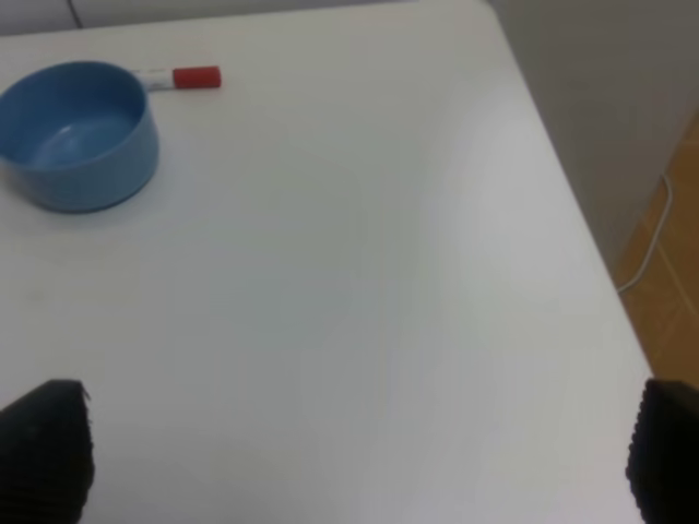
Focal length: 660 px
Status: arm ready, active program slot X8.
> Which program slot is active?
Slot X8
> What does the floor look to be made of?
The floor looks like it is made of wood.
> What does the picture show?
A white table with a blue bowl and a red-capped marker near its far left, with dark gripper fingers at the lower edges and a brown floor with a white cable to the right.
> From this vantage point, how far off is the red cap at (x=180, y=78)?
Close to 570 millimetres.
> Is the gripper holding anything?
No, the gripper is open and doesn't appear to be holding anything.
